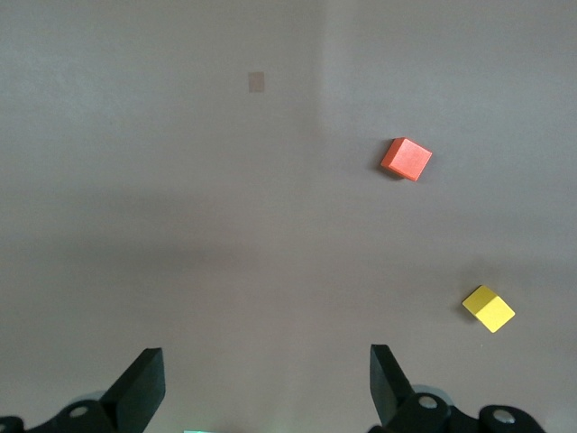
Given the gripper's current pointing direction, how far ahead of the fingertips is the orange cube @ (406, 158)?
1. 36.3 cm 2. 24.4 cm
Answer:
1
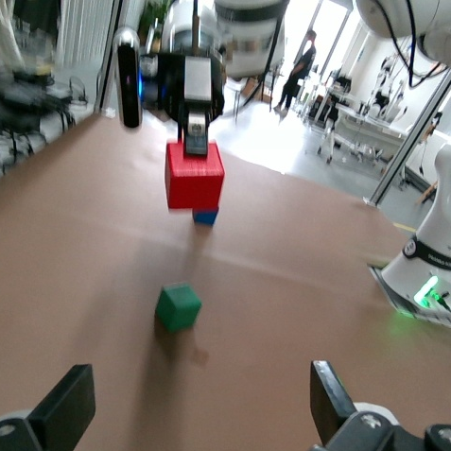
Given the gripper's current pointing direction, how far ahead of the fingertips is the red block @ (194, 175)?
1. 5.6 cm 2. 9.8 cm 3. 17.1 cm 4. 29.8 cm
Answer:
3
